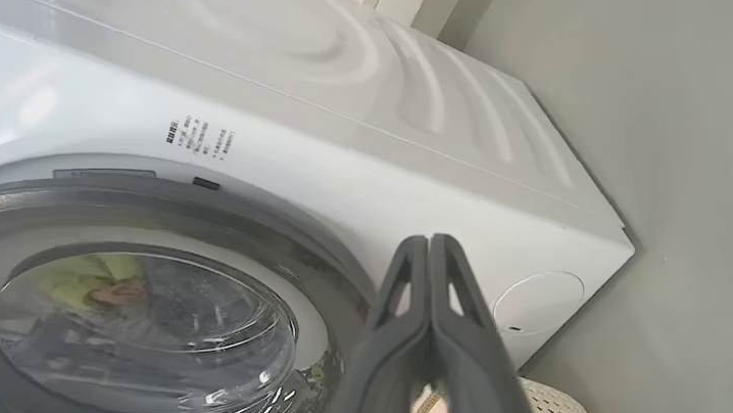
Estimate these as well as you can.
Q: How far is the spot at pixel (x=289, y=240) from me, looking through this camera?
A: 40 centimetres.
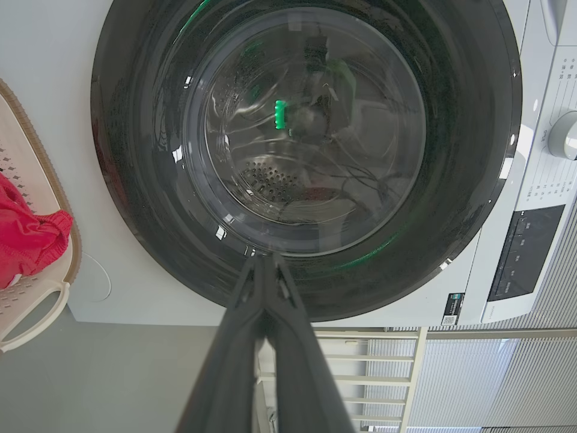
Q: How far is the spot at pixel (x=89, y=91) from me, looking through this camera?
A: 32 centimetres.
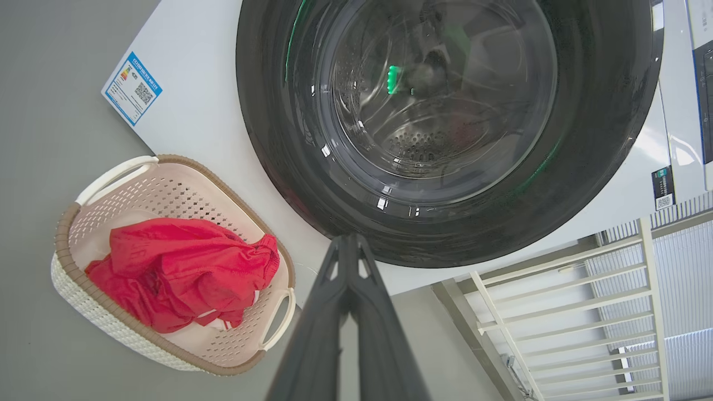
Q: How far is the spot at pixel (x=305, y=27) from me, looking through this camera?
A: 30 centimetres.
